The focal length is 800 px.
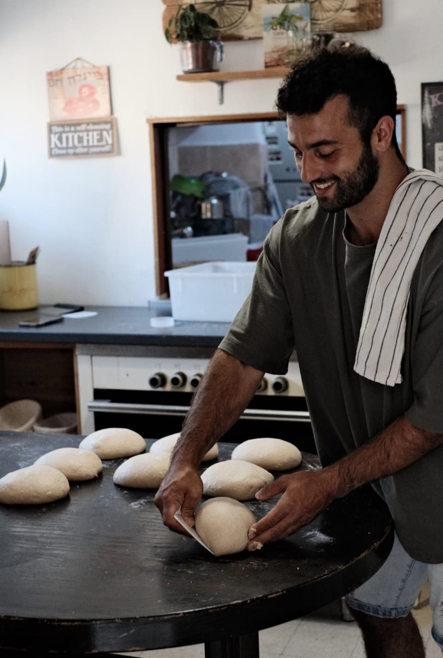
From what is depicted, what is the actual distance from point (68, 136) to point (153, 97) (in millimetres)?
418

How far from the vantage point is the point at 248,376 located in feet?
5.91

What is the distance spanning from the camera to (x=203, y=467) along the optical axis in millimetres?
1766

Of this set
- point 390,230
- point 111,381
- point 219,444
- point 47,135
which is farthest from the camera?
point 47,135

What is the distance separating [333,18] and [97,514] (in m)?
2.22

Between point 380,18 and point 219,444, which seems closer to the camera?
point 219,444

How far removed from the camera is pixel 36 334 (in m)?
2.93

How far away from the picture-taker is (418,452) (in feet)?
4.91

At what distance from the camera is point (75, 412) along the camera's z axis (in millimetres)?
3467

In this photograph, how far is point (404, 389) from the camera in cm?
159

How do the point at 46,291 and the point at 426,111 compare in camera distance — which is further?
the point at 46,291

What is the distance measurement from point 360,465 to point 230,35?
2.18m

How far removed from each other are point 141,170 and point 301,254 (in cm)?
182

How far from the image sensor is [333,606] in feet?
8.84

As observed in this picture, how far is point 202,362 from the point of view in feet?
9.21

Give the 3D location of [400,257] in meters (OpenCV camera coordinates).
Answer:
(0.34, -0.13, 1.52)

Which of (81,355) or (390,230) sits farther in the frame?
(81,355)

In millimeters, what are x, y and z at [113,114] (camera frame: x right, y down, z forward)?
(-459, -908, 3404)

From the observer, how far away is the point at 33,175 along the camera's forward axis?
356cm

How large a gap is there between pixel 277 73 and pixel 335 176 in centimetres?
166

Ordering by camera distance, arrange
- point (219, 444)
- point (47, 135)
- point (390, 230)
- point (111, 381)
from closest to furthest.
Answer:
point (390, 230) → point (219, 444) → point (111, 381) → point (47, 135)

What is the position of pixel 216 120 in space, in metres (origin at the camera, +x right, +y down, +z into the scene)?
(-0.02, -0.85, 3.29)

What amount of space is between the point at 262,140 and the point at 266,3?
546 millimetres
